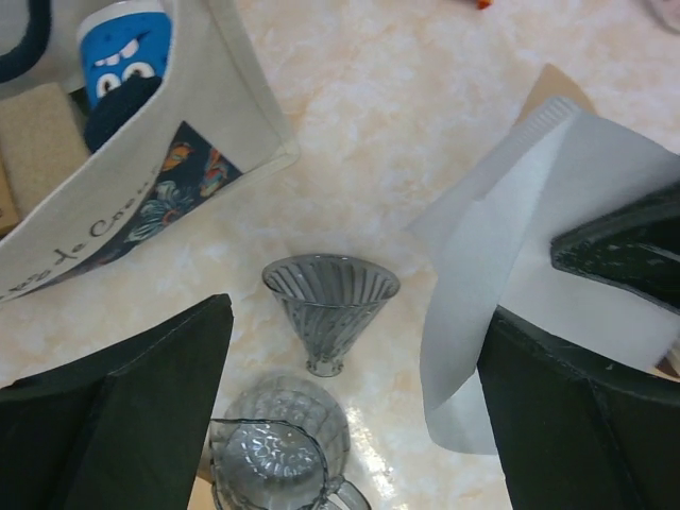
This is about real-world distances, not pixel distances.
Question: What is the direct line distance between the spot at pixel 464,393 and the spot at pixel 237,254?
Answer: About 282 mm, straight-line.

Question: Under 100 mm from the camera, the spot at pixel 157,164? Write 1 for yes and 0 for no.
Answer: 0

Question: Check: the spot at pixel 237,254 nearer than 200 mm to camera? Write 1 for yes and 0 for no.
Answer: 0

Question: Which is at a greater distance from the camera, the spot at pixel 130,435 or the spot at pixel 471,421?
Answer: The spot at pixel 471,421, by depth.

